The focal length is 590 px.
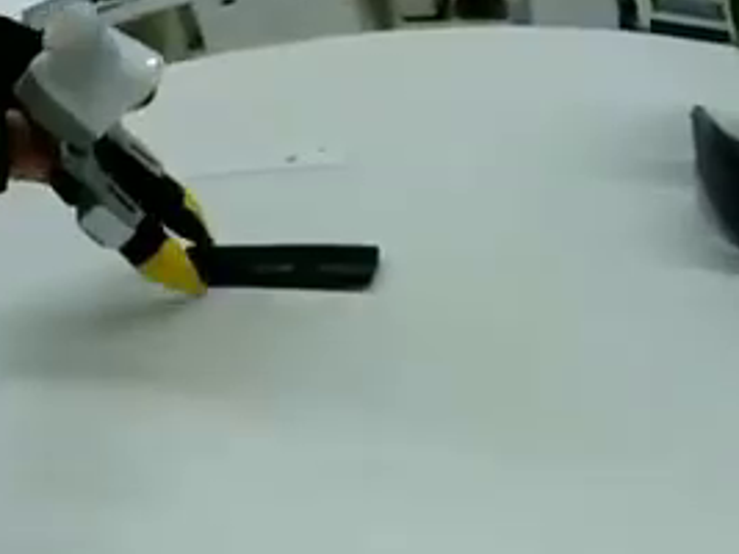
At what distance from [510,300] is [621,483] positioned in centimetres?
13.9

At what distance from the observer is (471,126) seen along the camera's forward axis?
1.922ft

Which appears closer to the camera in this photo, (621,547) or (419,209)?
(621,547)

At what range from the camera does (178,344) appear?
1.157ft

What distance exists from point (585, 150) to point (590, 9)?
2.047 meters

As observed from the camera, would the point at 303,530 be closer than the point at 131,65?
Yes

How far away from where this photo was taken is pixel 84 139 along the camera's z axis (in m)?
0.308

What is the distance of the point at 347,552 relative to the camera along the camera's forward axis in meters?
0.227

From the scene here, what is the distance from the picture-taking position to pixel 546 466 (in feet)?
0.833

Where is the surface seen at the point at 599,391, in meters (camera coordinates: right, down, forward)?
(0.123, 0.053, 0.287)

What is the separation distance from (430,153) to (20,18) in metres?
2.272

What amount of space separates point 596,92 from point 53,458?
2.192 ft

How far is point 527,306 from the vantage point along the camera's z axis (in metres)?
0.348

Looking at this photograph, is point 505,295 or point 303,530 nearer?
point 303,530

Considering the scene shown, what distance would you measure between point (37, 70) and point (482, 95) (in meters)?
0.502

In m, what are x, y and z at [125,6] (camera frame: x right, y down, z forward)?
(-1.134, -1.453, 2.618)

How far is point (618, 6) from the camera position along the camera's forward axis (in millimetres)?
2095

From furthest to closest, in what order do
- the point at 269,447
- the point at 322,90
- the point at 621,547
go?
the point at 322,90
the point at 269,447
the point at 621,547

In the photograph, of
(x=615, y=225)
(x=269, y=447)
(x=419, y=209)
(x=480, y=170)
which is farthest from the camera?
(x=480, y=170)

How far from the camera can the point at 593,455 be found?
0.256 meters

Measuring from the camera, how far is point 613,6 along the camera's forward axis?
2.091 metres

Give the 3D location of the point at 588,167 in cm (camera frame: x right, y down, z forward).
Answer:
(19.7, -9.9, 48.7)
